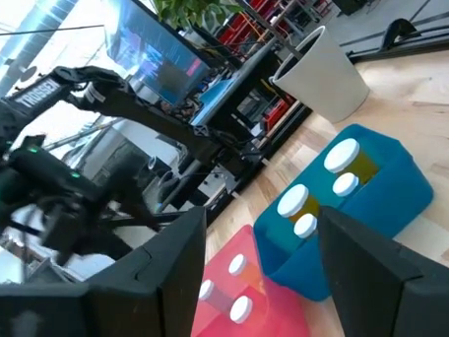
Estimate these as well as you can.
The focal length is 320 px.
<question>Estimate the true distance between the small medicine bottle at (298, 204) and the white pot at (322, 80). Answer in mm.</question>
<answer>Roughly 276 mm.</answer>
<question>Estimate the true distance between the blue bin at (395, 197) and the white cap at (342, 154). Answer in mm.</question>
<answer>Roughly 82 mm.</answer>
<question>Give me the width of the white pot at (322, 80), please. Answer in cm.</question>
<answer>Just about 13.8 cm.</answer>
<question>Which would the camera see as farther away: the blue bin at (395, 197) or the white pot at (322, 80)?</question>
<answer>The white pot, I'd say.</answer>
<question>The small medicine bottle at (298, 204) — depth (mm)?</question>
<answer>It's roughly 371 mm from the lens.</answer>
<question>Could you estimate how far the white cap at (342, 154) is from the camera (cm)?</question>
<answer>Estimated at 36.3 cm.</answer>
